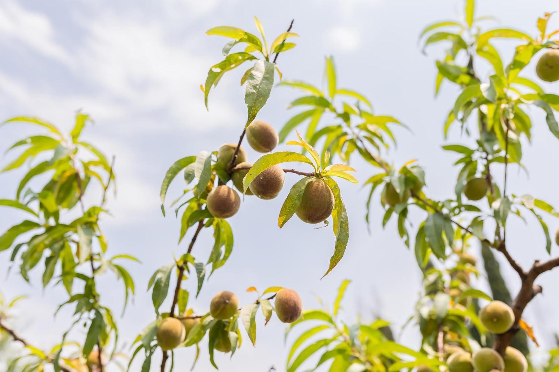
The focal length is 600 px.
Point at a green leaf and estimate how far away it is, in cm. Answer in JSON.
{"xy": [338, 225], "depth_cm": 62.4}
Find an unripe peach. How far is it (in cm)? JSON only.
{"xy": [315, 202], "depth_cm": 63.6}
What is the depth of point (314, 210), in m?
0.637
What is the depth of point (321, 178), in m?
0.659
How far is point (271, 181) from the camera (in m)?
0.681
